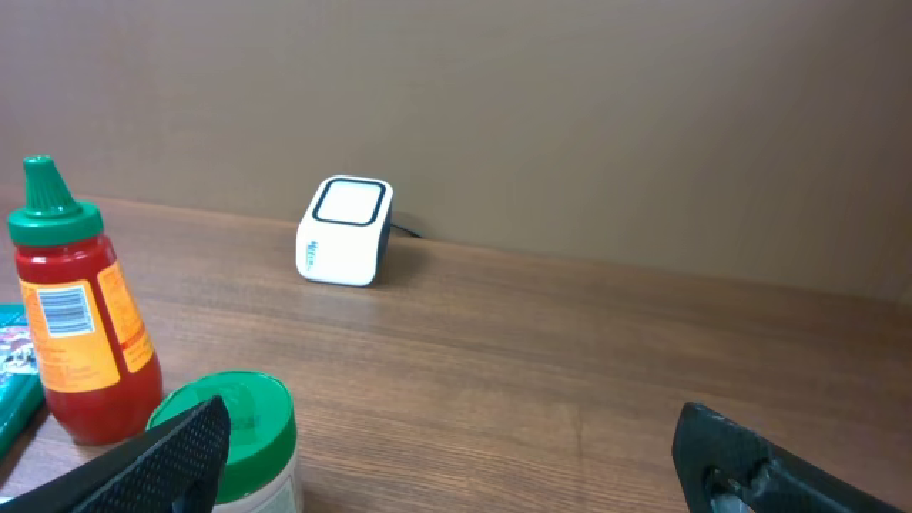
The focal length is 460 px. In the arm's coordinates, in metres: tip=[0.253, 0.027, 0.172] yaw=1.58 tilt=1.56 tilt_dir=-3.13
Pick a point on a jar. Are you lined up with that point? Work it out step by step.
Jar: pixel (261, 478)
Going straight down, the gripper lands: below the picture
Gap right in the picture: about -0.074 m
Gap up in the picture: about 0.070 m
Picture right, in the arm's axes = (cos(yaw), sin(yaw)) = (cos(1.58), sin(1.58)) = (-0.009, 1.000)
Picture up, in the arm's axes = (-sin(yaw), cos(yaw)) = (-1.000, -0.009)
Move = gap right * picture right + gap up * picture up = -0.074 * (-0.009, 1.000) + 0.070 * (-1.000, -0.009) = (-0.069, -0.075) m
Goal = tip + move = (0.253, 0.027) + (-0.069, -0.075) = (0.184, -0.048) m
Length of the move = sqrt((-0.069)^2 + (-0.075)^2) = 0.102 m
Lined up (within 0.02 m)? 0.102 >= 0.02, so no
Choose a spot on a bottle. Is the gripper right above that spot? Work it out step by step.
Bottle: pixel (100, 371)
Going straight down, the gripper lands: below the picture
Gap right in the picture: about -0.200 m
Gap up in the picture: about 0.144 m
Picture right, in the arm's axes = (cos(yaw), sin(yaw)) = (cos(1.58), sin(1.58)) = (-0.009, 1.000)
Picture up, in the arm's axes = (-sin(yaw), cos(yaw)) = (-1.000, -0.009)
Move = gap right * picture right + gap up * picture up = -0.200 * (-0.009, 1.000) + 0.144 * (-1.000, -0.009) = (-0.142, -0.201) m
Goal = tip + move = (0.253, 0.027) + (-0.142, -0.201) = (0.111, -0.174) m
Length of the move = sqrt((-0.142)^2 + (-0.201)^2) = 0.246 m
Lined up (within 0.02 m)? 0.246 >= 0.02, so no
